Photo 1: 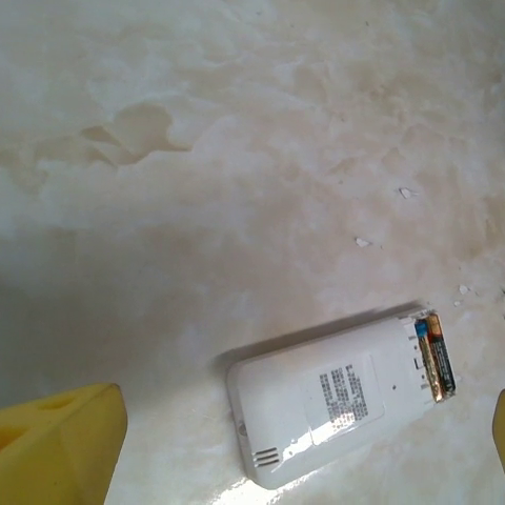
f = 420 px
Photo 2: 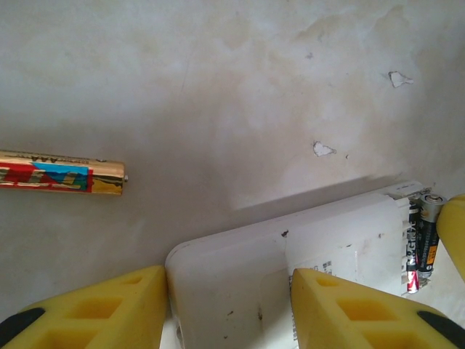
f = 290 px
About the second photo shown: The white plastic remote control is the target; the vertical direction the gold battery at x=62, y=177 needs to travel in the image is down.
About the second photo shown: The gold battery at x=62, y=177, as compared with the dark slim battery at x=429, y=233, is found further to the left in the image.
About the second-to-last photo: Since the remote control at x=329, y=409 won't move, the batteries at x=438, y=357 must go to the left in the image to meet it.
